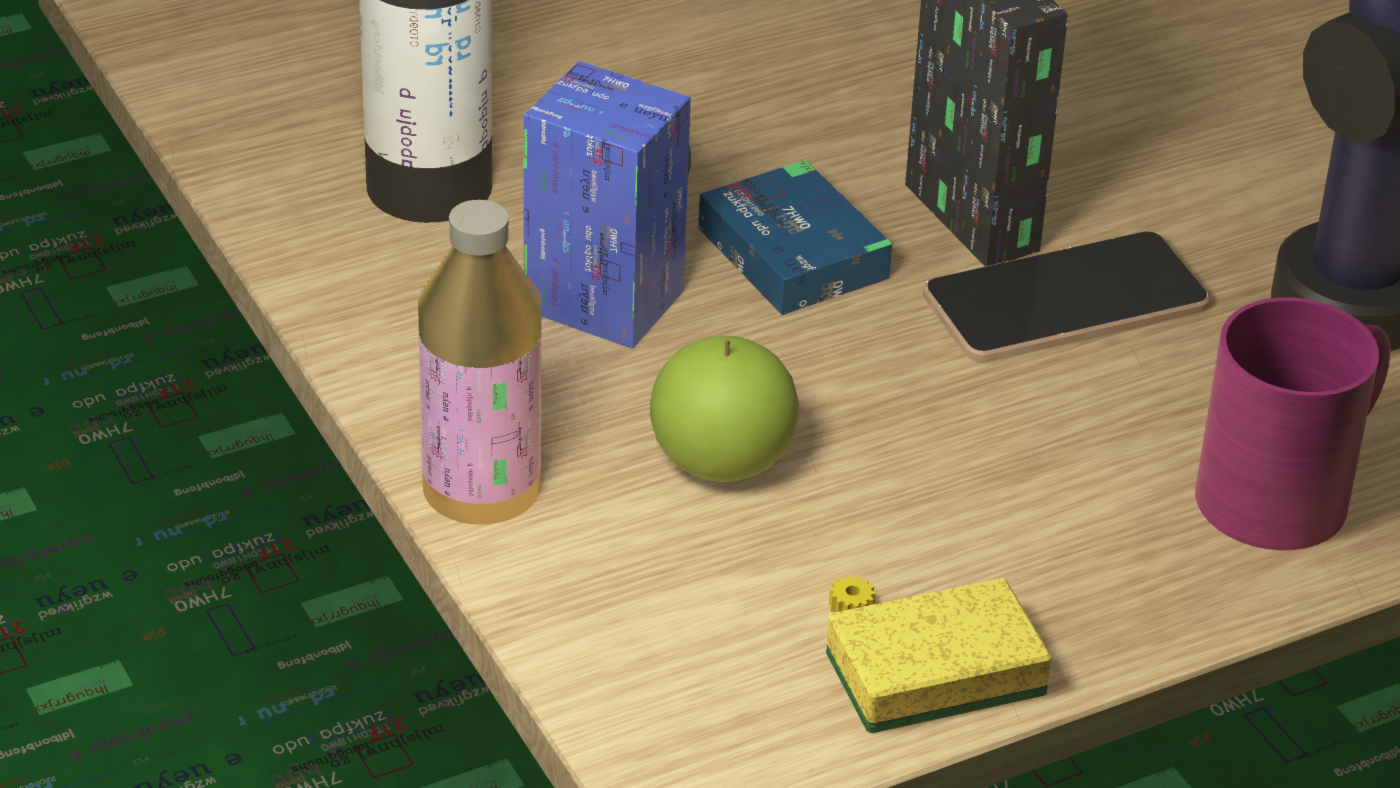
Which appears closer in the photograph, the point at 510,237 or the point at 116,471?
the point at 510,237

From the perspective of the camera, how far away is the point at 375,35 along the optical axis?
1.952m

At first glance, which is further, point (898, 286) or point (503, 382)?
point (898, 286)

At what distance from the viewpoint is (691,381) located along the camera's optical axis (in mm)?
1807

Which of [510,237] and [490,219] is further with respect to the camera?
[510,237]

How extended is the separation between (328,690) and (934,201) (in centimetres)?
92.3

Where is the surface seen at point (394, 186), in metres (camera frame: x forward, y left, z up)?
(2.012, 0.181, 0.123)

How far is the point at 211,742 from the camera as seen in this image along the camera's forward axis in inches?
106.95

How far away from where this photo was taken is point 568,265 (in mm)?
1921

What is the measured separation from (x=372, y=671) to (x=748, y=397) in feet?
3.447

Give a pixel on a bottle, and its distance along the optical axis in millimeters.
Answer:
(480, 374), 1750 millimeters

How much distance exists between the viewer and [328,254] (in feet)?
6.547

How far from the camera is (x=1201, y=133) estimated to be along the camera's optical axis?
83.50 inches

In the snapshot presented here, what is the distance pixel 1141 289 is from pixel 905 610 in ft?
1.108

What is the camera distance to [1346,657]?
2836 millimetres

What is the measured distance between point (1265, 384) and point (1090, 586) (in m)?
0.141

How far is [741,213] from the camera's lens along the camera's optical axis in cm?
199.5

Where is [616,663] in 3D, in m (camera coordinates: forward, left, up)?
(1.736, 0.043, -0.138)
